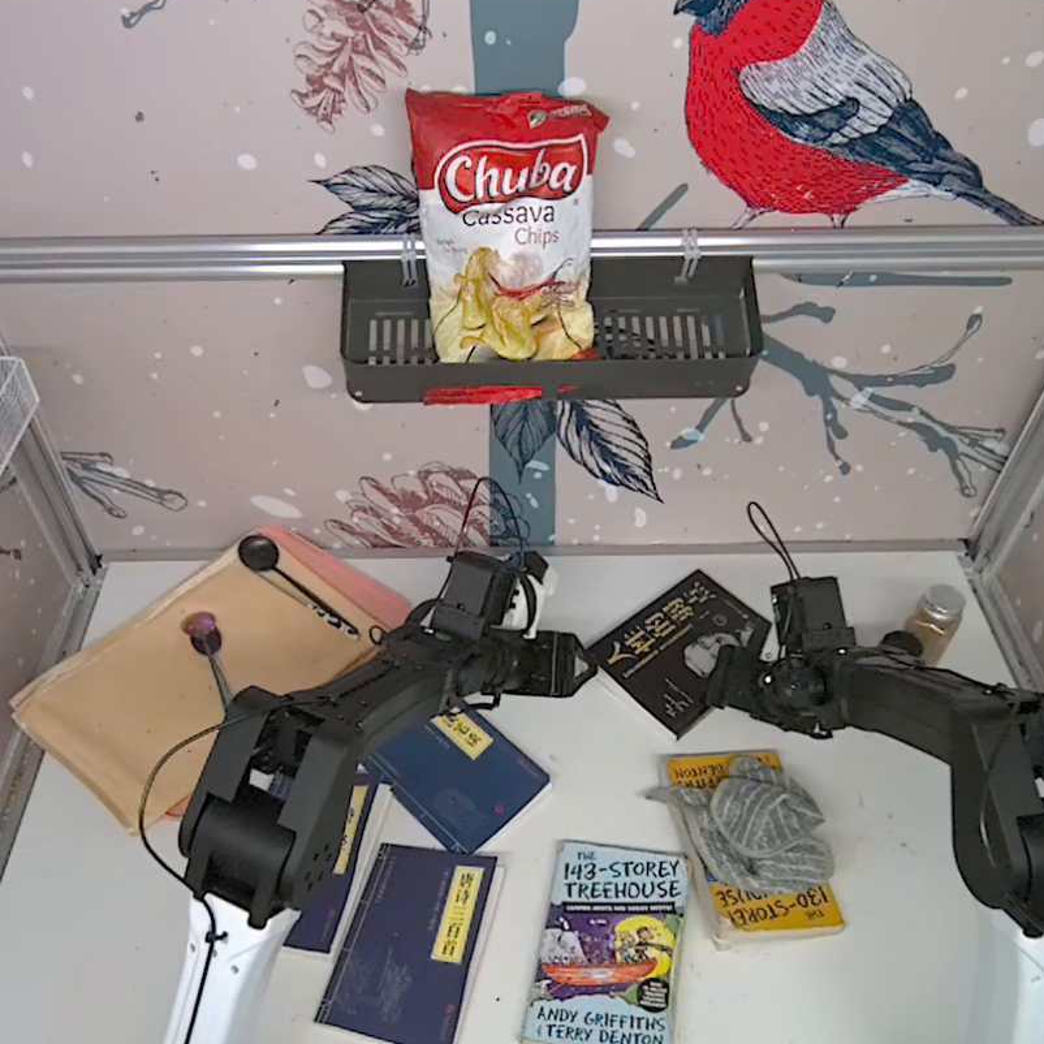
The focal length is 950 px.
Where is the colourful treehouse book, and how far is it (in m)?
(611, 919), 0.890 m
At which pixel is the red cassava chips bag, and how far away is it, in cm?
(507, 227), 83.4 cm
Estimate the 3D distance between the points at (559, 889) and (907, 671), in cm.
38.8
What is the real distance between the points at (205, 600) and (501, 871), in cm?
52.9
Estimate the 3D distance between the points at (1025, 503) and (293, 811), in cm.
102.8
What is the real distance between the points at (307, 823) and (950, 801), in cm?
41.5
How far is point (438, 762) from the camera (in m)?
1.027
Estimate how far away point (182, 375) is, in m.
1.091
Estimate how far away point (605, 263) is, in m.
0.908
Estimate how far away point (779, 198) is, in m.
0.952
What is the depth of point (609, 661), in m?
1.091
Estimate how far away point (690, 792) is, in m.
0.955
